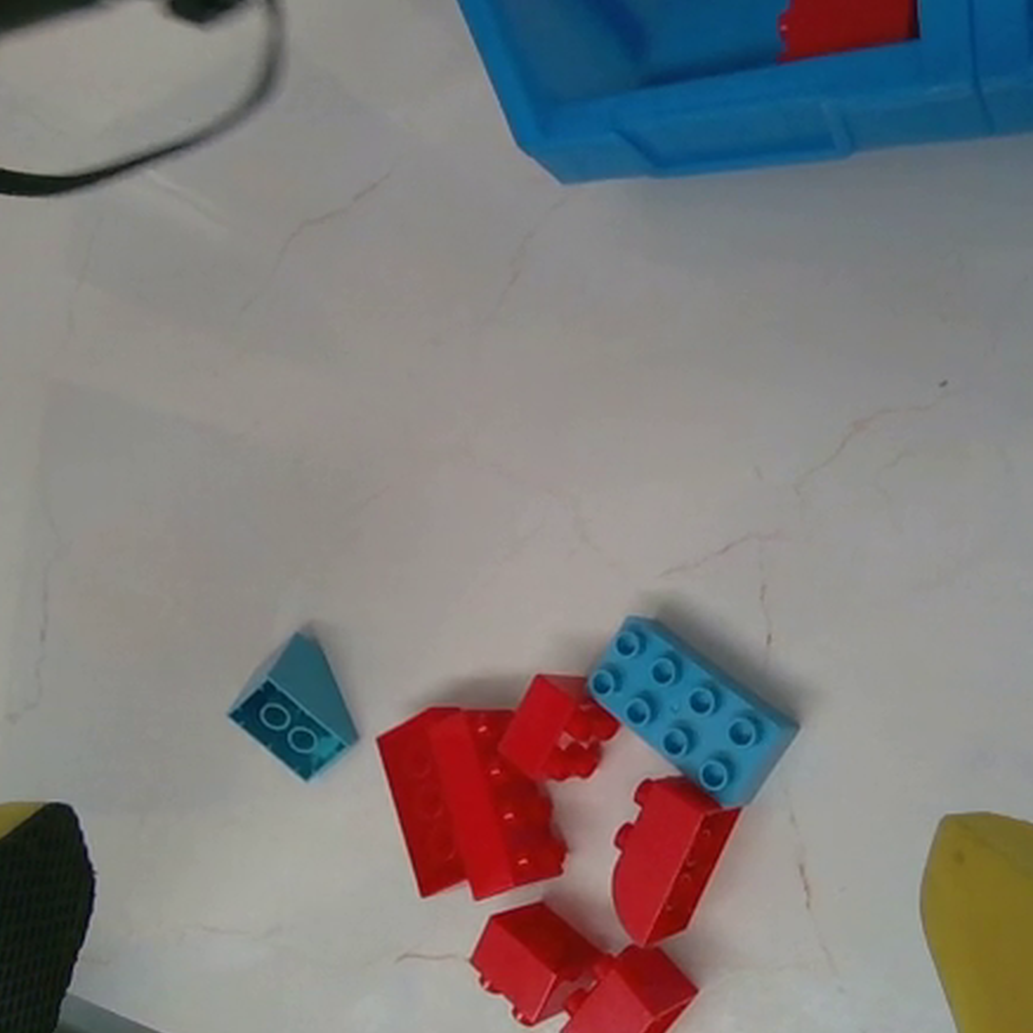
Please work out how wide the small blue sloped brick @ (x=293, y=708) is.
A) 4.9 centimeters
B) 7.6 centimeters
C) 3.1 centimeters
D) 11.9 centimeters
A
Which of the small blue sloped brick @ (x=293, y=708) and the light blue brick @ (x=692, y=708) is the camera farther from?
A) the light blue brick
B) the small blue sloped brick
B
